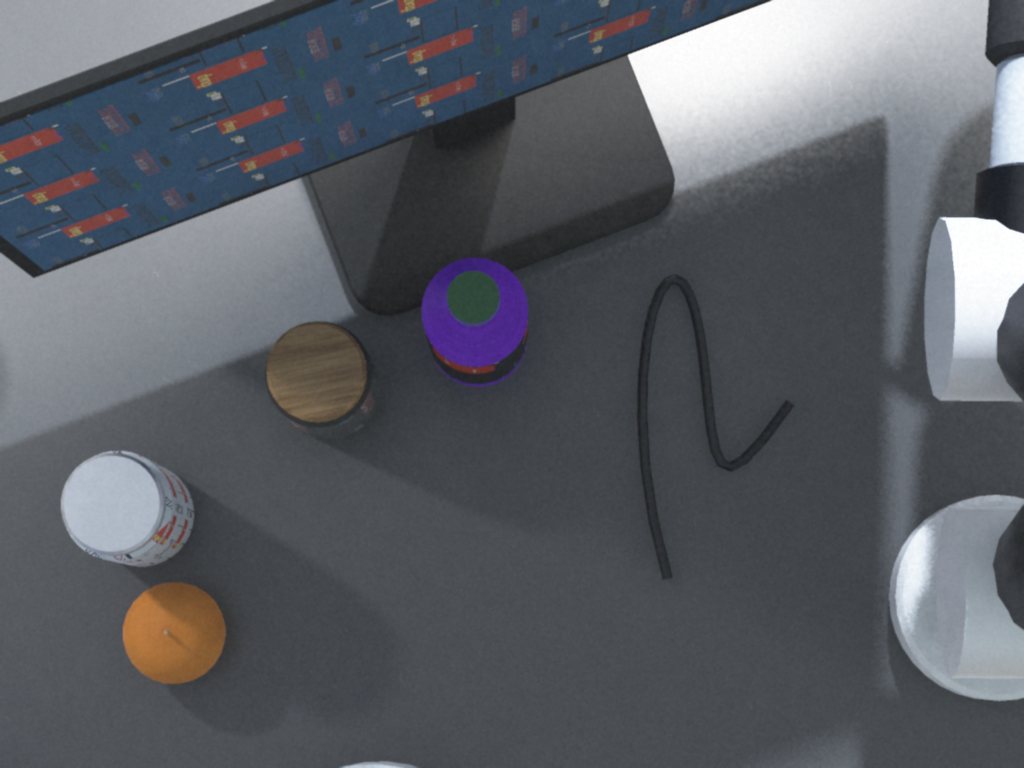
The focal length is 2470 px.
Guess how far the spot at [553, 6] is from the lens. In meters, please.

1.29 m

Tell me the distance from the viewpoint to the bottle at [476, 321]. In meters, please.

1.39 m

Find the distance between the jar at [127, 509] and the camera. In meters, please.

1.44 m

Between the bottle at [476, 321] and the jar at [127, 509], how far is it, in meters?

0.24 m

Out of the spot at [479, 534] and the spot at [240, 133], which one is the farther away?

the spot at [479, 534]

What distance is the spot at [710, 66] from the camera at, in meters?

1.59 m

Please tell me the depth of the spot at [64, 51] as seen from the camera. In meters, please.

1.60 m

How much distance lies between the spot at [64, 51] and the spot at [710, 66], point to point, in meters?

0.42 m

